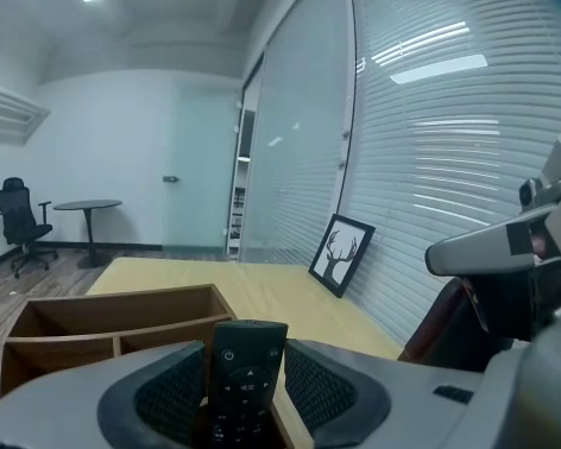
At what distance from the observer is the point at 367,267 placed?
1.563 ft

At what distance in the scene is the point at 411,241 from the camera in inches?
15.01

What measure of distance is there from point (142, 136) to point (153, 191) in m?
0.764

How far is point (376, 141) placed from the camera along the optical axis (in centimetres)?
47.9

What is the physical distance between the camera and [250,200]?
148.8 cm

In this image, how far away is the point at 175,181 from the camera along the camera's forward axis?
2.111 m

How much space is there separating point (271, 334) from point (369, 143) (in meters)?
0.574

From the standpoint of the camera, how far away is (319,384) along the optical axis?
6.0 centimetres

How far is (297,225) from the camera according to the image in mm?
797

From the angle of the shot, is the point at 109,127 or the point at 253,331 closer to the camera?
the point at 253,331

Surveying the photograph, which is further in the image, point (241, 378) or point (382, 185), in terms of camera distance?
point (382, 185)

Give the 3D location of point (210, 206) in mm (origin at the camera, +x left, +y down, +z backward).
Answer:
(956, -274, -2381)

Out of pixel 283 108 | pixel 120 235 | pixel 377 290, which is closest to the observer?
pixel 377 290

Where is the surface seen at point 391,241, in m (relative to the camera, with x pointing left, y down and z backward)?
(-0.281, 0.037, -0.428)

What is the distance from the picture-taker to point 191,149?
6.994 ft

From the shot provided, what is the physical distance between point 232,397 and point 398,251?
459 millimetres

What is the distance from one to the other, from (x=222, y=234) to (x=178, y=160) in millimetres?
1196

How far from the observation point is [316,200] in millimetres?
688

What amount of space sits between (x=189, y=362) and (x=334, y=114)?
0.749 meters

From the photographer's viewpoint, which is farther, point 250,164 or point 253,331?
point 250,164

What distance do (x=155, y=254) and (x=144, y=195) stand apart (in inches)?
32.39

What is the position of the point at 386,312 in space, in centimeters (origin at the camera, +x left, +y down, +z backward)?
(-27.5, 21.2, -39.5)

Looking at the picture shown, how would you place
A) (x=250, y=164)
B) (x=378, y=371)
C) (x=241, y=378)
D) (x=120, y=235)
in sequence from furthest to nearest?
(x=120, y=235), (x=250, y=164), (x=241, y=378), (x=378, y=371)
